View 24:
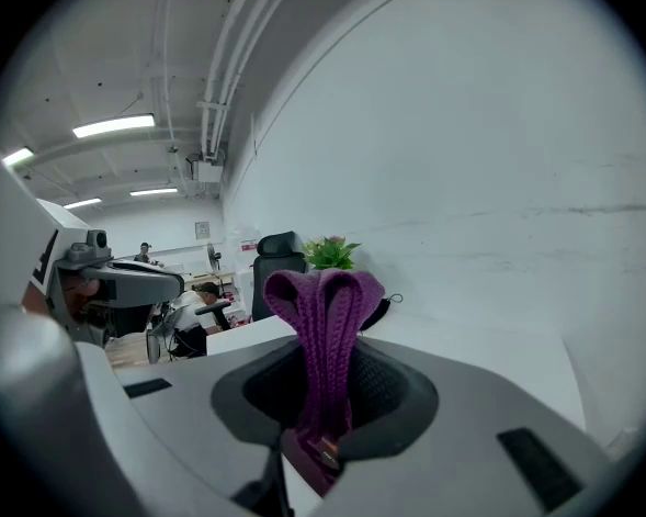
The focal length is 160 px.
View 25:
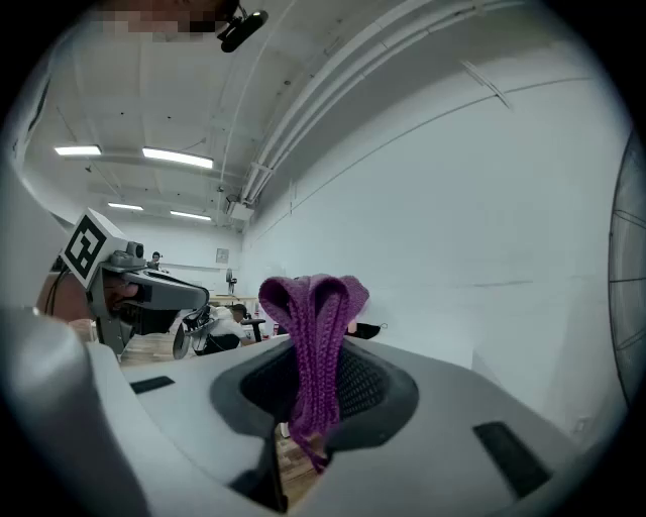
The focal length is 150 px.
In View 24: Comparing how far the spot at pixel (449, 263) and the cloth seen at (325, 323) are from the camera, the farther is the spot at pixel (449, 263).
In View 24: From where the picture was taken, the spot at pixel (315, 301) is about 89 mm away.
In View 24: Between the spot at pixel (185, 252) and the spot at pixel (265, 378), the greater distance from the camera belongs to the spot at pixel (185, 252).
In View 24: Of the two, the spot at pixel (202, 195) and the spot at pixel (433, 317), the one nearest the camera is the spot at pixel (433, 317).
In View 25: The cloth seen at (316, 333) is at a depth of 83 mm.
